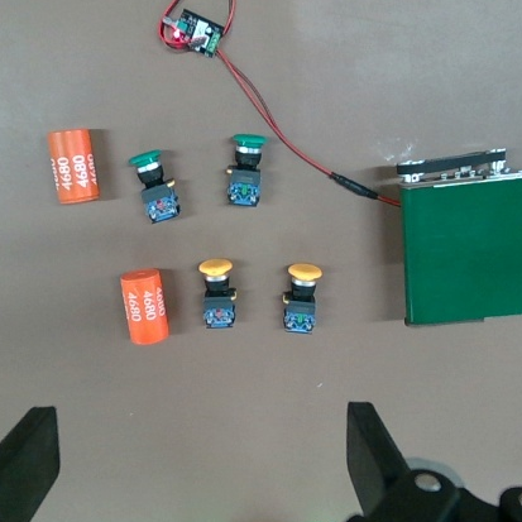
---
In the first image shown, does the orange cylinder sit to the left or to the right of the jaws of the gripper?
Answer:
left
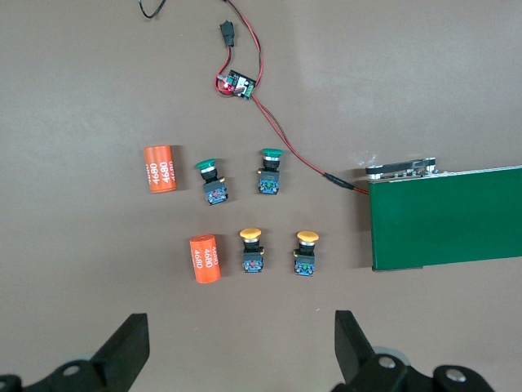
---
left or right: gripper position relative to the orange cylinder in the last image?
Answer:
right
